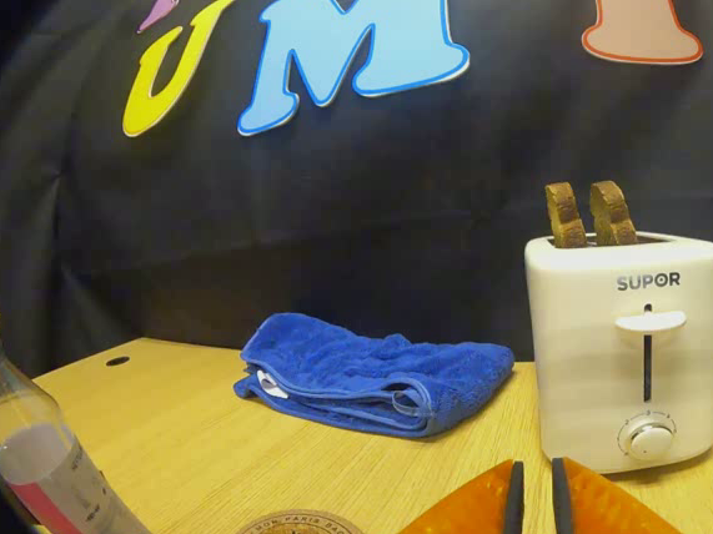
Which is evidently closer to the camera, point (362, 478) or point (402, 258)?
point (362, 478)

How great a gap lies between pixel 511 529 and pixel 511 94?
0.449 metres

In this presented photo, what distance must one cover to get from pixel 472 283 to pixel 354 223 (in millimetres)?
166

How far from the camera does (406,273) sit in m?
0.472

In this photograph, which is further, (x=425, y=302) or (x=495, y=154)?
(x=425, y=302)

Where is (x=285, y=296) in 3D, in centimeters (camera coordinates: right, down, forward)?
(-10.2, 4.4, 55.9)

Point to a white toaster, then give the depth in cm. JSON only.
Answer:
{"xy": [629, 367], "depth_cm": 16.4}

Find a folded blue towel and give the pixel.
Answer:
(367,373)

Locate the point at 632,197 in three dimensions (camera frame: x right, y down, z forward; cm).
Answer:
(28.4, -9.2, 34.5)

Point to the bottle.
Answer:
(25, 443)

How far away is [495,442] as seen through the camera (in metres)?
0.263

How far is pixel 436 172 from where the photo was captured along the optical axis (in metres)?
0.437

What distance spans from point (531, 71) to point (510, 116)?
69mm

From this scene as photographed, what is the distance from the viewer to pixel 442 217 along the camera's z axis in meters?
0.441

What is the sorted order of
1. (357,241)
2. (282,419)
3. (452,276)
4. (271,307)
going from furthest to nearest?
1. (271,307)
2. (357,241)
3. (452,276)
4. (282,419)

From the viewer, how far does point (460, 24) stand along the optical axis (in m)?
0.401

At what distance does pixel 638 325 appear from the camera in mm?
157

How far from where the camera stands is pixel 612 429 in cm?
17.1

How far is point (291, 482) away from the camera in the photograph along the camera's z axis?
0.836 ft

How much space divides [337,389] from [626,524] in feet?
1.042
